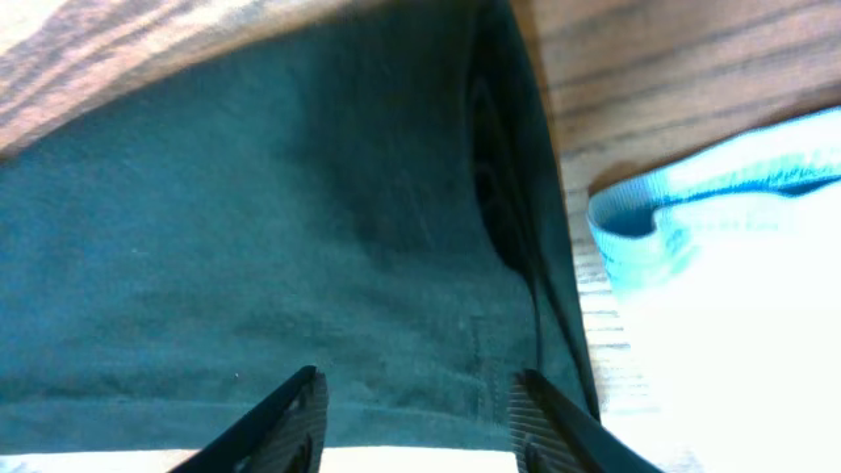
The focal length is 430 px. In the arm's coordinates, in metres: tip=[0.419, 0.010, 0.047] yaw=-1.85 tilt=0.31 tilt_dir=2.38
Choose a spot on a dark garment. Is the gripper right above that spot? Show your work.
Dark garment: at (293, 214)
Where the gripper would land: (438, 257)
Error right in the picture ≈ -0.043 m
Error up in the picture ≈ 0.012 m
Picture right, in the arm's axes = (cos(yaw), sin(yaw)) = (cos(-1.85), sin(-1.85)) = (-0.276, -0.961)
Picture up, in the arm's axes = (-sin(yaw), cos(yaw)) = (0.961, -0.276)
Move = error right × picture right + error up × picture up = -0.043 × (-0.276, -0.961) + 0.012 × (0.961, -0.276) = (0.023, 0.038) m
Target = tip + move = (0.419, 0.010) + (0.023, 0.038) = (0.442, 0.048) m
Distance to move = √(0.023² + 0.038²) = 0.044 m
Lined up (within 0.02 m)? 0.044 ≥ 0.02, so no
